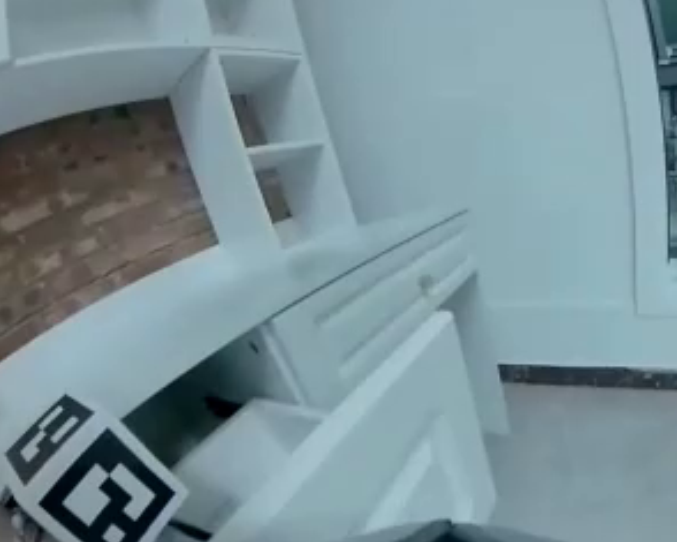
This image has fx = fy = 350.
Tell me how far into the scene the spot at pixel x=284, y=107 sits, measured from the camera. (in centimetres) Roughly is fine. approximately 102 centimetres
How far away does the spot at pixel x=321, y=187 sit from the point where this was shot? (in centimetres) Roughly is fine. approximately 103 centimetres
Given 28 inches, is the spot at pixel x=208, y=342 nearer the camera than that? yes
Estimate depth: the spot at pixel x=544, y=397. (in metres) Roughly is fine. approximately 1.00 metres
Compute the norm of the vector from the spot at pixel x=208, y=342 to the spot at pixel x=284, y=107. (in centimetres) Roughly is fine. approximately 85 centimetres
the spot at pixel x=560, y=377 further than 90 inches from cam no
